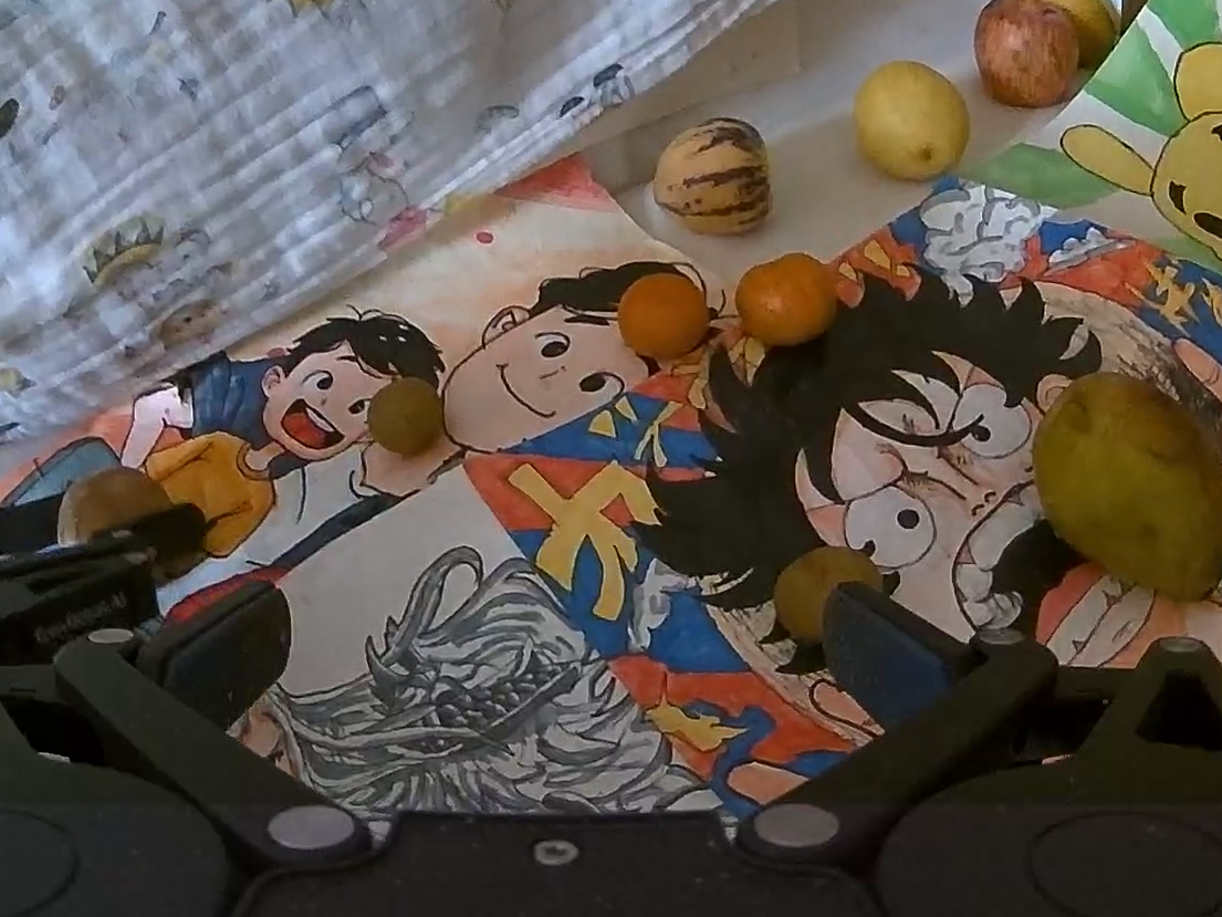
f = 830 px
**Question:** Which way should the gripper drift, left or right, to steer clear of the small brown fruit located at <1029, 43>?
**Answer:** left

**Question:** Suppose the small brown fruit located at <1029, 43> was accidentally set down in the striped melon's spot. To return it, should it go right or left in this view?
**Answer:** right

